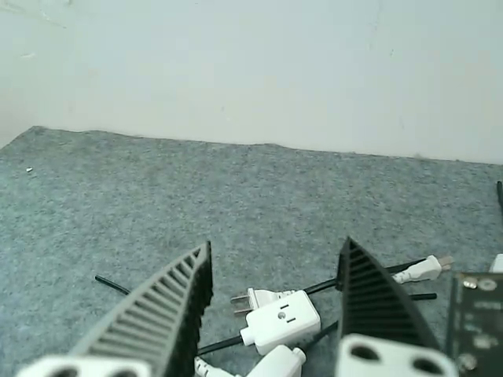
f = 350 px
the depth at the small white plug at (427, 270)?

28.8 centimetres

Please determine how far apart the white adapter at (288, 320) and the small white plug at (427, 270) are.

12.4 centimetres

